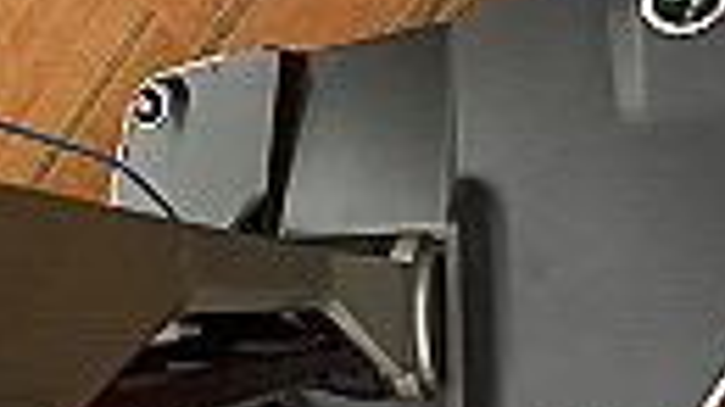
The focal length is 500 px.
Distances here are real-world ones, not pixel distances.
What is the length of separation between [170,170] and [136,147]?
68 mm

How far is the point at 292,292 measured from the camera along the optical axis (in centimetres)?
23.0

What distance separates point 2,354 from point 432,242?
0.935 feet

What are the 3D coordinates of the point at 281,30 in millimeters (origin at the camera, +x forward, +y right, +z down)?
(887, -143, -305)

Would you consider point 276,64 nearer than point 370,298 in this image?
No

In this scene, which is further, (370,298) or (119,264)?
(370,298)

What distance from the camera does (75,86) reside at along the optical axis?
3.506ft

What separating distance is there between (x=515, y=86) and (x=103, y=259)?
0.39 meters

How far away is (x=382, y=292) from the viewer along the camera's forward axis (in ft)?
0.99

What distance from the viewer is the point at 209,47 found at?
943mm

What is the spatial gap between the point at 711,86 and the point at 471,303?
0.24 meters

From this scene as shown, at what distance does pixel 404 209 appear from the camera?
0.47 m

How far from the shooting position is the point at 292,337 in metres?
0.28

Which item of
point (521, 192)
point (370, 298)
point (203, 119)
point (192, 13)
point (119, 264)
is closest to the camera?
point (119, 264)

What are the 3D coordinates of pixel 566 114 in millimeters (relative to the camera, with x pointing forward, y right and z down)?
(423, 163, -72)

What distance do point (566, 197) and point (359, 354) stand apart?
21.2cm

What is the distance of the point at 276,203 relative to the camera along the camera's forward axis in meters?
0.52

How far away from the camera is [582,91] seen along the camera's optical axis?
42.4cm

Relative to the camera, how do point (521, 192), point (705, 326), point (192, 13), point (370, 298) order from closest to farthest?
1. point (370, 298)
2. point (705, 326)
3. point (521, 192)
4. point (192, 13)

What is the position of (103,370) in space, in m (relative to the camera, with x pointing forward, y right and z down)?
(0.128, -0.069, 0.045)

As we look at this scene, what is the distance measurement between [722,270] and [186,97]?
53.8 cm

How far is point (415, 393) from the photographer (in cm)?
33.5

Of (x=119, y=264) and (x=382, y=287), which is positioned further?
(x=382, y=287)
